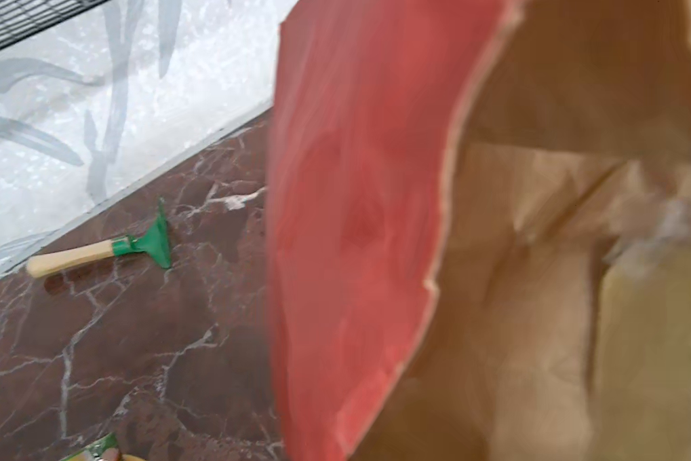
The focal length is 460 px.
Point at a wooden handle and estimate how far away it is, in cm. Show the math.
Location: (50, 263)
Edge pixels: (26, 269), (112, 248)
Size in pixels = sqrt((112 - 26)^2 + (269 - 248)^2) = 89 px
Actual size ≈ 8.9 cm
Distance = focal length * actual size / size in pixels = 460 * 8.9 / 89 = 46.0 cm
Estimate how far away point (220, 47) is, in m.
0.575
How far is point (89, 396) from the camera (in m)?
0.422
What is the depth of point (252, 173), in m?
0.559
